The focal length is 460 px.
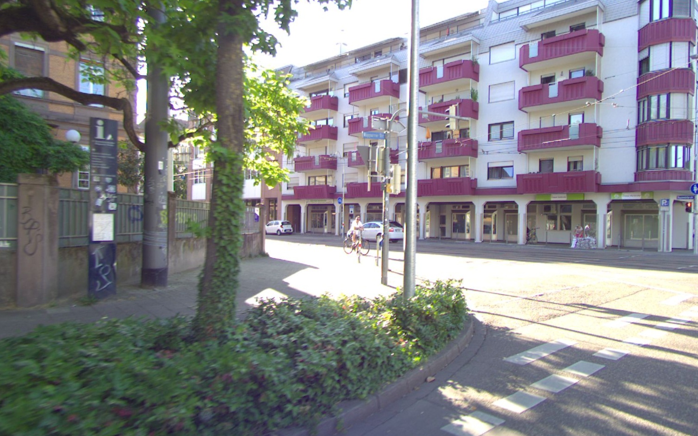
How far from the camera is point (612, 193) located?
94.6 ft

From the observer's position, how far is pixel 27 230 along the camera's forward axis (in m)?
6.46

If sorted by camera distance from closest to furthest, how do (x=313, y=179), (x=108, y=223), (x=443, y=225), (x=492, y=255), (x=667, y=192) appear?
(x=108, y=223)
(x=492, y=255)
(x=667, y=192)
(x=443, y=225)
(x=313, y=179)

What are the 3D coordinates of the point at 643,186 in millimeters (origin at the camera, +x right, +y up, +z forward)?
(16764, 1726, 26685)

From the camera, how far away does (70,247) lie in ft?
24.2

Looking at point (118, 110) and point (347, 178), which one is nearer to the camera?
point (118, 110)

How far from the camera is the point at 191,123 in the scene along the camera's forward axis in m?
12.4

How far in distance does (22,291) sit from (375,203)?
3848 centimetres

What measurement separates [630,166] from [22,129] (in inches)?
1254

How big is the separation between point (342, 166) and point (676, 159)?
26008 millimetres

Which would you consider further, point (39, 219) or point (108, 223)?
point (108, 223)

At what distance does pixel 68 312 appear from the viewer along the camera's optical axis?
21.6 feet

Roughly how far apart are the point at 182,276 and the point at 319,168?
3463 cm

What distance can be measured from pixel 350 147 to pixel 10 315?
3828 centimetres

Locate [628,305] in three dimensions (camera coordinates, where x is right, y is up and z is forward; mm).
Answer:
(5123, -1556, 8577)

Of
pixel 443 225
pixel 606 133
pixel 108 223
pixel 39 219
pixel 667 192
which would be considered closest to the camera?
pixel 39 219

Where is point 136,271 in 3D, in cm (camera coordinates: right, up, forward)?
(-428, -104, 908)

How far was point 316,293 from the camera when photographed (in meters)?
8.75

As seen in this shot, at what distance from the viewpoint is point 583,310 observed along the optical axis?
30.5 ft

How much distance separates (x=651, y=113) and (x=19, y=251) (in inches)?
1430

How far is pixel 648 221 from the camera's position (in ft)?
101

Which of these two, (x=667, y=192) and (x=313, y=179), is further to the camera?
(x=313, y=179)

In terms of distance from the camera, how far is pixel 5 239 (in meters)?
6.38
